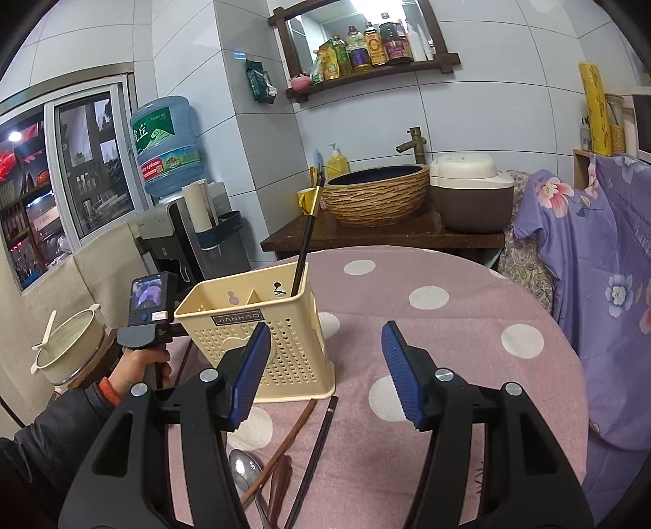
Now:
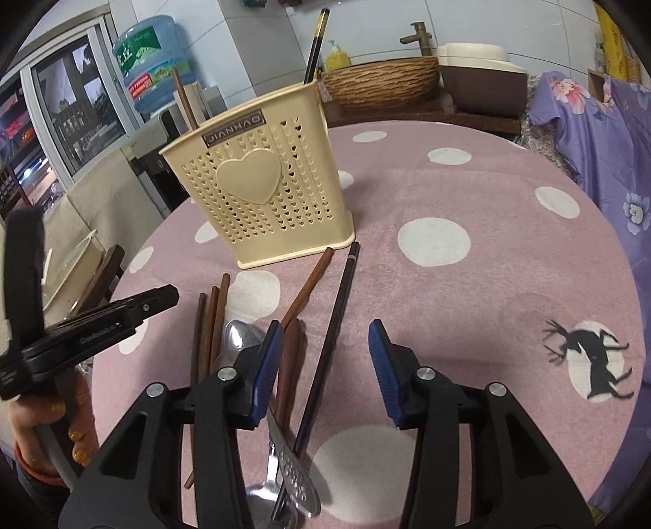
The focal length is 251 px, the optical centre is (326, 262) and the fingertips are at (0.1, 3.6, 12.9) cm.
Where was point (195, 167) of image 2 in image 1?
[205, 334]
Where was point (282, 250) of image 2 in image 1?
[275, 396]
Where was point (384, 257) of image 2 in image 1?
[355, 413]
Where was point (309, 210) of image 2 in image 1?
[297, 375]
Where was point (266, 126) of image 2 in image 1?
[264, 321]
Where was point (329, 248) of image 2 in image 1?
[313, 399]
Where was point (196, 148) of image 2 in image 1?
[207, 323]
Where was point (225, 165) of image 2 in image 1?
[230, 339]
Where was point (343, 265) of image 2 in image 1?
[323, 416]
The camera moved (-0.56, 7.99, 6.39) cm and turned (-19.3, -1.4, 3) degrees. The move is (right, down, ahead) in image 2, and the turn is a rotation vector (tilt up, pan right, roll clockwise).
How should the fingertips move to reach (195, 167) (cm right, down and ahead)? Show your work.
Match in image 1: (205, 334)
Lens distortion: too large to triangulate
Depth by eye ≈ 17.9 cm
Right of the camera ≈ -11.0 cm
Down from the camera ≈ -8.1 cm
Offset = (right, down, depth) - fingertips = (-11.0, -8.1, 17.9) - (0.1, 3.6, 12.9) = (-11.1, -11.7, 5.0) cm
Would closing now pinch that exact spot? no
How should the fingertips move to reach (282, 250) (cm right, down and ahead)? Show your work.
Match in image 1: (275, 396)
Lens distortion: too large to triangulate
Depth by eye ≈ 25.3 cm
Right of the camera = (x - centre x) × depth / focal length = (282 - 326) × 25.3 / 251 = -4.4 cm
Down from the camera = (y - centre y) × depth / focal length = (250 - 262) × 25.3 / 251 = -1.2 cm
Offset = (right, down, depth) - fingertips = (-4.4, -1.2, 25.3) - (0.1, 3.6, 12.9) = (-4.5, -4.8, 12.4) cm
Would closing now pinch that exact spot? no
